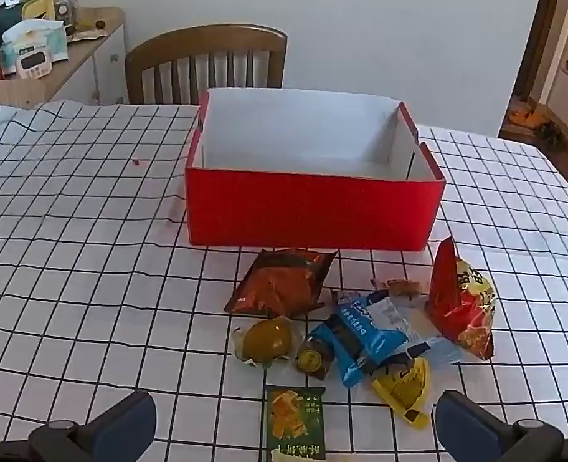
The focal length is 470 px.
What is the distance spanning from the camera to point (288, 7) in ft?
4.217

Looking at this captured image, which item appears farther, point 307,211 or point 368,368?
point 307,211

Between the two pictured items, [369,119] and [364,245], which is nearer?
[364,245]

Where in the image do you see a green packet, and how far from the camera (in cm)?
[294, 420], 36.2 cm

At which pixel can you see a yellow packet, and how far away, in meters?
[404, 386], 0.379 meters

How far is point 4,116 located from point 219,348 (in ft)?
2.212

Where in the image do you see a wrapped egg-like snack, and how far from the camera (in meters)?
[267, 339], 0.413 meters

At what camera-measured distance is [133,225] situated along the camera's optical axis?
21.97 inches

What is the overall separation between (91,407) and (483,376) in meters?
0.374

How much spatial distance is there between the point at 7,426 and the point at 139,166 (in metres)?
0.418

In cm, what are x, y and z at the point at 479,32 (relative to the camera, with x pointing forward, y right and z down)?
(131.7, 61.7, -65.4)

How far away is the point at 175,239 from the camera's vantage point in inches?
21.34

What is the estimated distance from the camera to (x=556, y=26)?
2.651 meters

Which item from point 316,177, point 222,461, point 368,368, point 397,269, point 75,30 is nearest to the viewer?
point 222,461

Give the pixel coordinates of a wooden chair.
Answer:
(208, 50)

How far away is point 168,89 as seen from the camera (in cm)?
118.7

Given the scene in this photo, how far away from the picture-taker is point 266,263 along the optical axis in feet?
1.518

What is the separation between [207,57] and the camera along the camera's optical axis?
120.5cm

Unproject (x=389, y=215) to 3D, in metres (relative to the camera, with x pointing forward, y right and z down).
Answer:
(0.512, 0.117, -0.018)

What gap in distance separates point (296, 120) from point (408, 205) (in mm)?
237

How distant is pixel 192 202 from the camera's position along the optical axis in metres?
0.494

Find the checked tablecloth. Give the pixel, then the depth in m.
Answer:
(52, 268), 0.493 m

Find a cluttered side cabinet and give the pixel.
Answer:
[21, 55]
